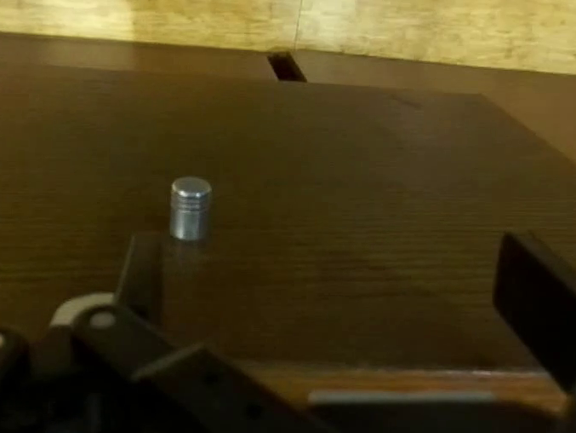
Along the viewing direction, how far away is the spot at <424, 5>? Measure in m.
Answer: Roughly 1.163m
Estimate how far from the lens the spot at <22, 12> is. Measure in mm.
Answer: Roughly 1020mm
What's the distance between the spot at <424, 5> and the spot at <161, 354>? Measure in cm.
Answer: Roughly 116.8cm
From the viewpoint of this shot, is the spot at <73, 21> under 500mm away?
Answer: No
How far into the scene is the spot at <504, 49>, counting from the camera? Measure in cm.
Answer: Roughly 123.1cm
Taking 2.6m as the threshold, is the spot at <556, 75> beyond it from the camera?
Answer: No
